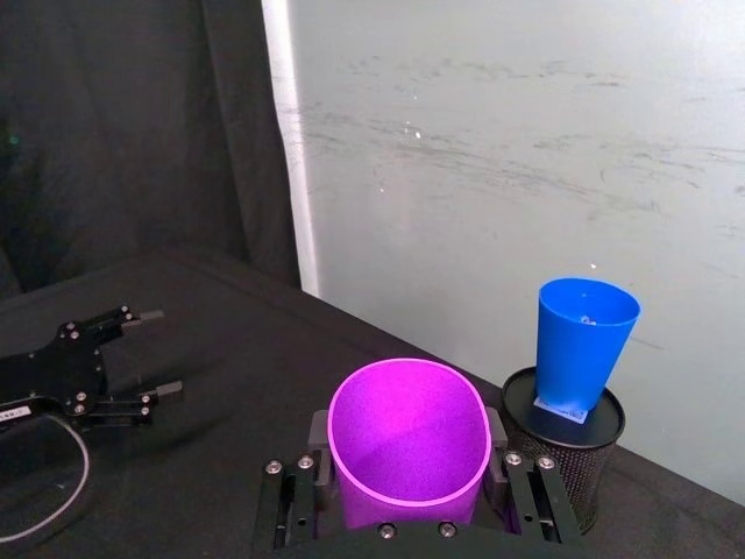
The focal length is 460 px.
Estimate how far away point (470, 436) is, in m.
0.158
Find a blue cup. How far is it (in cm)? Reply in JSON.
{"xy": [586, 344], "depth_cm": 28.7}
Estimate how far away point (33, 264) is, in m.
0.711
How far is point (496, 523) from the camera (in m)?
0.344
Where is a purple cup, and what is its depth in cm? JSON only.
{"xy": [410, 439], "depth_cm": 17.4}
